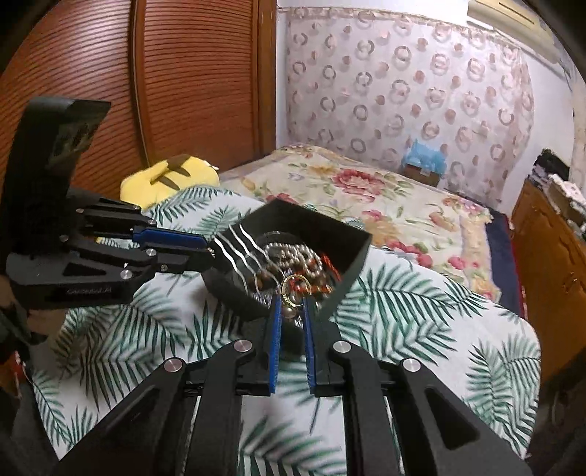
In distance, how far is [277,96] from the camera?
1.858 metres

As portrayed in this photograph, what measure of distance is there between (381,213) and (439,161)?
1168 mm

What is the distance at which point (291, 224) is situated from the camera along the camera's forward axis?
0.900 ft

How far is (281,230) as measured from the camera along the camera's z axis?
288 millimetres

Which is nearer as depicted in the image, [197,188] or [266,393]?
[266,393]

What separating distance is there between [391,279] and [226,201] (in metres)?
0.290

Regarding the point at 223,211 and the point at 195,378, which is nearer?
the point at 195,378

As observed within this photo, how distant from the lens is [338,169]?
118.7 cm

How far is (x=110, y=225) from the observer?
0.128m

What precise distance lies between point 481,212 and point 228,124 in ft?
4.761

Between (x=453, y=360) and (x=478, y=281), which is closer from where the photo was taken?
(x=453, y=360)

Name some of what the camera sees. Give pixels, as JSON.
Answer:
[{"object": "gold ring", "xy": [293, 289]}]

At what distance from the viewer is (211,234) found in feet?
1.023

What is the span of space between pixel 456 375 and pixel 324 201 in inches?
32.76

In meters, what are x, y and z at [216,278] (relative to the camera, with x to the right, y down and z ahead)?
(-0.067, 0.028, 0.191)

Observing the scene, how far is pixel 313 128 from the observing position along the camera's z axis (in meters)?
1.960

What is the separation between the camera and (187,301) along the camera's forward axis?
22.4cm

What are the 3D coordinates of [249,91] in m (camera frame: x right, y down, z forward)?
(-0.239, -0.875, 1.034)
